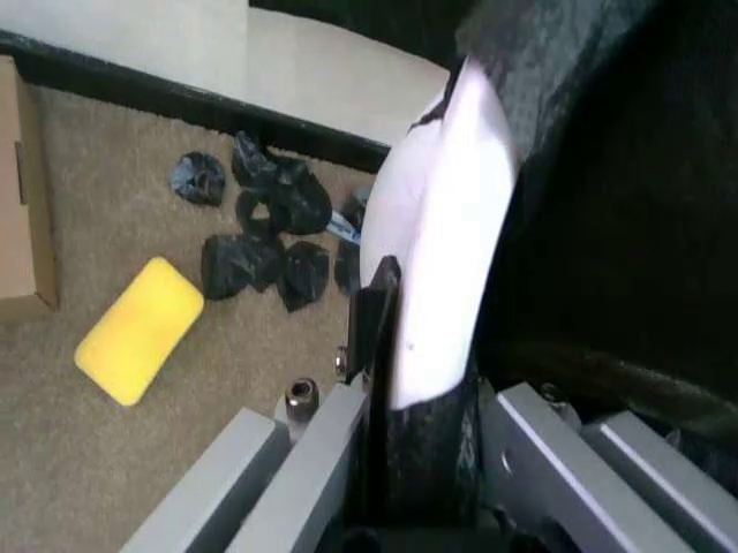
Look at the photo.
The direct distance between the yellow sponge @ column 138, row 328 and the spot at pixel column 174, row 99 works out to 210 mm.
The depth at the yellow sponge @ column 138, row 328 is 384 mm.
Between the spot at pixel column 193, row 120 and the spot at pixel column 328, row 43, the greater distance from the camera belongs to the spot at pixel column 193, row 120.
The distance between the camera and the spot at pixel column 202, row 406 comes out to 413 mm.
